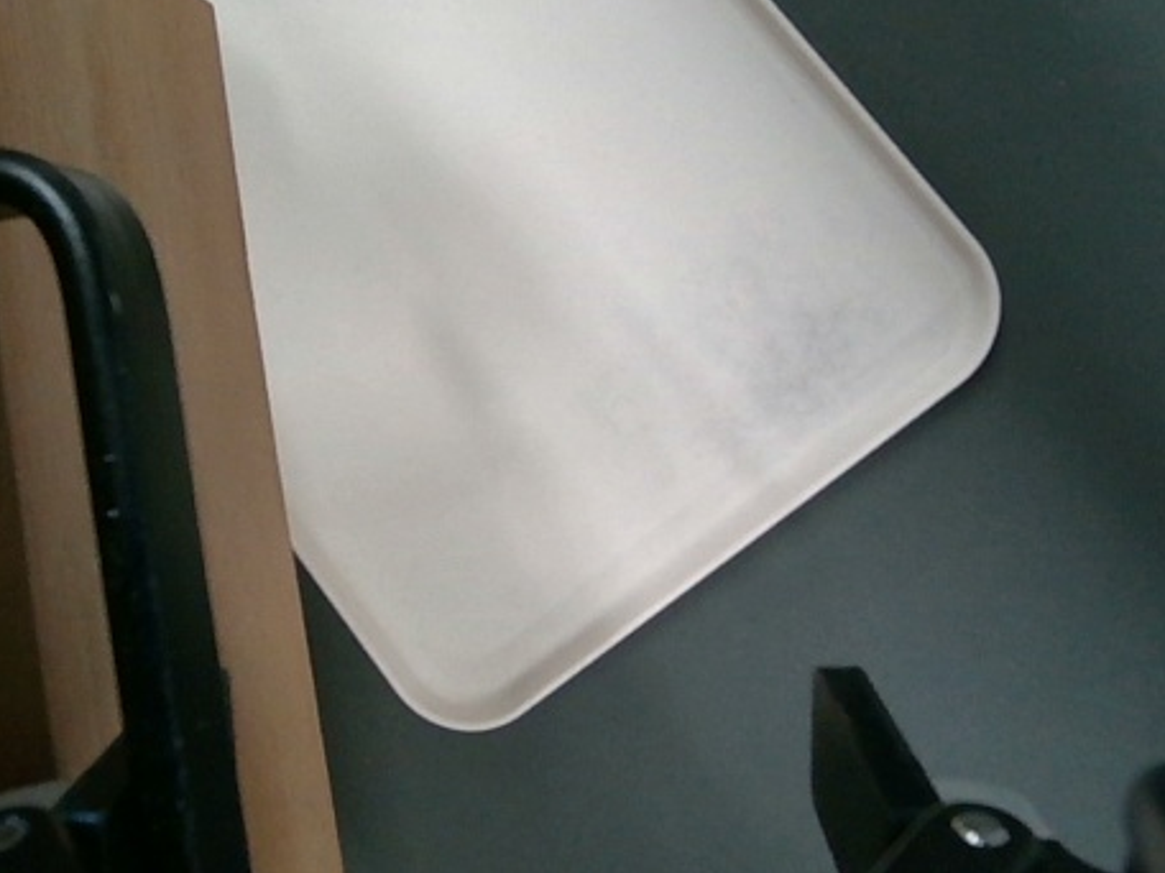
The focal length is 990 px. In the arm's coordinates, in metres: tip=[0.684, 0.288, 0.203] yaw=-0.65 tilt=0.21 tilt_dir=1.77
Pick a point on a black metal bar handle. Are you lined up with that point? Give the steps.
Black metal bar handle: pixel (131, 504)
Spot straight below the gripper: (646, 495)
Error right in the image ≈ -0.032 m
Error up in the image ≈ 0.036 m
Image right, in the arm's axes = (cos(yaw), sin(yaw)) = (cos(-0.65), sin(-0.65)) = (0.796, -0.605)
Image up, in the arm's axes = (-sin(yaw), cos(yaw)) = (0.605, 0.796)
Move = error right * image right + error up * image up = -0.032 * (0.796, -0.605) + 0.036 * (0.605, 0.796) = (-0.004, 0.048) m
New position = tip + move = (0.684, 0.288) + (-0.004, 0.048) = (0.680, 0.336) m
Distance to move = sqrt((-0.004)^2 + 0.048^2) = 0.048 m
Lined up (within 0.02 m)? 0.048 >= 0.02, so no
